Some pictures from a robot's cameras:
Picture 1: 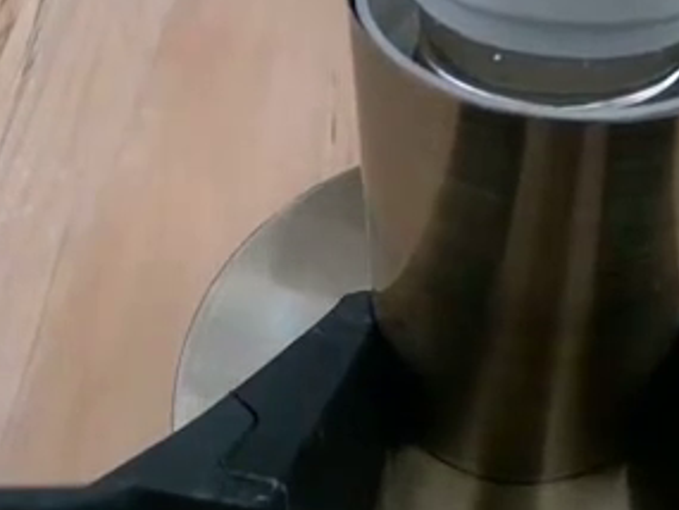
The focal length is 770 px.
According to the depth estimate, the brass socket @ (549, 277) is seven centimetres from the camera.
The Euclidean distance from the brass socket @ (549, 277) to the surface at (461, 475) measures four centimetres.
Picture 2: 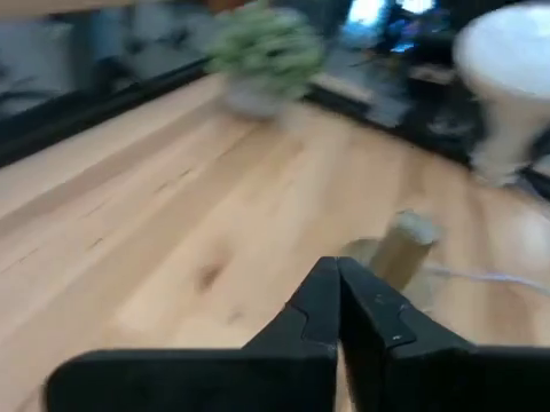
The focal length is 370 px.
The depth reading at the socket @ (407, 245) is thirty centimetres.
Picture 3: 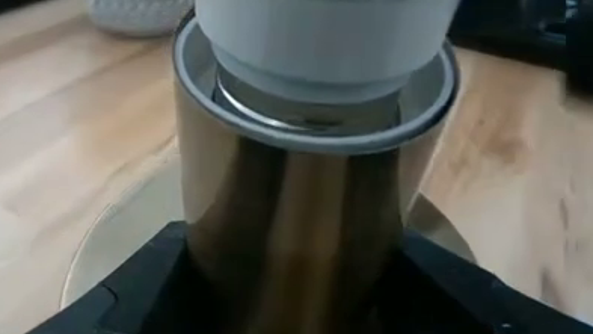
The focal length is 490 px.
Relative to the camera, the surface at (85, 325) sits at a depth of six centimetres.
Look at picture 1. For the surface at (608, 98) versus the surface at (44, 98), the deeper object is the surface at (44, 98).
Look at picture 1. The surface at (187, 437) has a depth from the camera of seven centimetres.
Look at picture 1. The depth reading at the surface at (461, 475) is ten centimetres.
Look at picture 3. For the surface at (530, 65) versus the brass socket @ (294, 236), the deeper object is the surface at (530, 65).
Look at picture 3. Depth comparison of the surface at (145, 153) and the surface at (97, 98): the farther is the surface at (97, 98).
